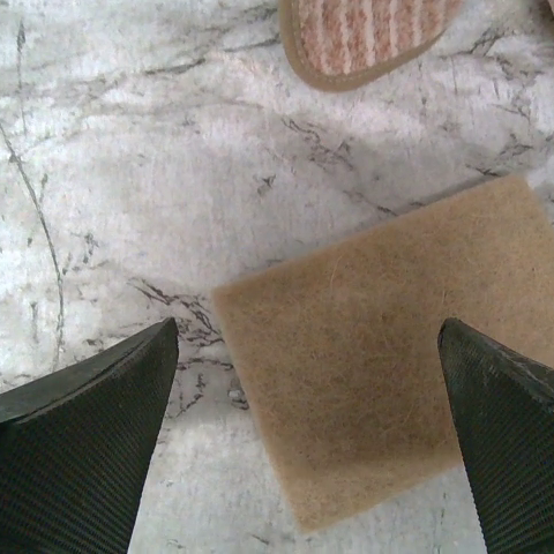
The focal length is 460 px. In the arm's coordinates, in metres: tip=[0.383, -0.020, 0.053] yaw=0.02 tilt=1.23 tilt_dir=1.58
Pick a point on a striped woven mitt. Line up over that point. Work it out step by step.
Striped woven mitt: pixel (365, 35)
Spot straight below the gripper: (298, 354)
Error right in the image ~ 0.028 m
Error up in the image ~ 0.143 m
Image right, in the arm's axes = (cos(yaw), sin(yaw)) = (cos(0.02), sin(0.02)) = (1.000, 0.020)
Image up, in the arm's axes = (-sin(yaw), cos(yaw)) = (-0.020, 1.000)
Move = error right * image right + error up * image up = 0.028 * (1.000, 0.020) + 0.143 * (-0.020, 1.000) = (0.025, 0.144) m
Target = tip + move = (0.383, -0.020) + (0.025, 0.144) = (0.408, 0.124) m
Distance to move = sqrt(0.025**2 + 0.144**2) = 0.146 m
Already lined up (within 0.02 m)? 0.146 >= 0.02, so no
